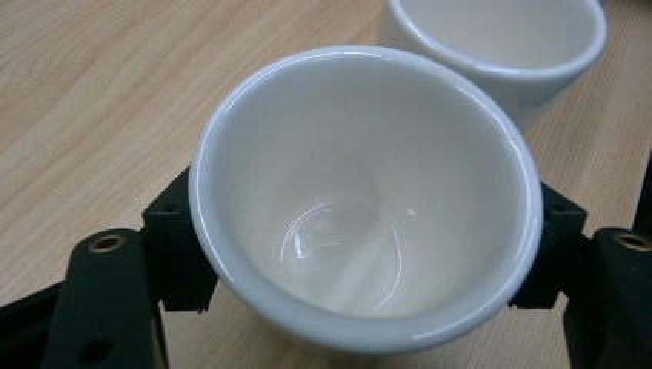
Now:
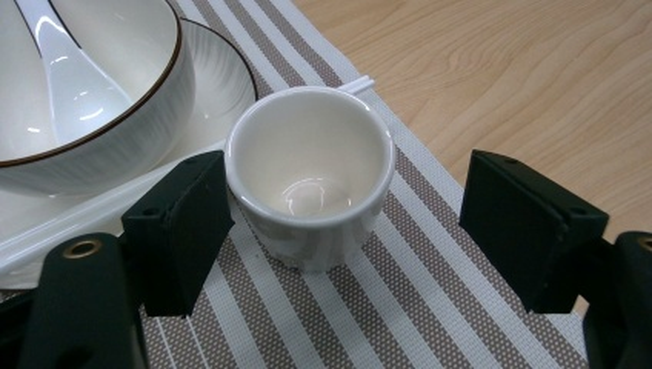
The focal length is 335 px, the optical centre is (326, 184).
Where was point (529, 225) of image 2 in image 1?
on the gripper
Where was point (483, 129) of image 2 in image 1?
[23, 179]
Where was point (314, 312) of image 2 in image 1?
out of view
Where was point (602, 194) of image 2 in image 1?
hidden
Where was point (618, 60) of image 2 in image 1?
[243, 22]
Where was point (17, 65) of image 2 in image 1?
out of view
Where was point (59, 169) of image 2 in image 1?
out of view
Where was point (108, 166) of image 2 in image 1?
out of view
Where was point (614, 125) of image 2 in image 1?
hidden
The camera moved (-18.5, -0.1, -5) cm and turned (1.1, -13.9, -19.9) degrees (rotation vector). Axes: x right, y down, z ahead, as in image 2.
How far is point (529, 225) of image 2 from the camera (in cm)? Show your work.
In image 1: it moves with the camera, so can't triangulate
Depth by eye ≈ 8.0 cm
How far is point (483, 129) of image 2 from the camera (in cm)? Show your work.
In image 1: (23, 179)
Lens distortion: small
With the camera's turn undone = (23, 179) rotated by (-1.1, 13.9, 19.9) degrees = (160, 112)
Shift in x = 160 - 483 = -323 px
Pixels from centre = 160 - 326 = -166 px
Depth = (focal length × move right - pixels from centre × move ahead) / shift = (335 × (-18.5) - (-166) × (-5)) / (-323) = (-6197.5 - 830) / (-323) = -7027.5 / (-323) = 21.8 cm
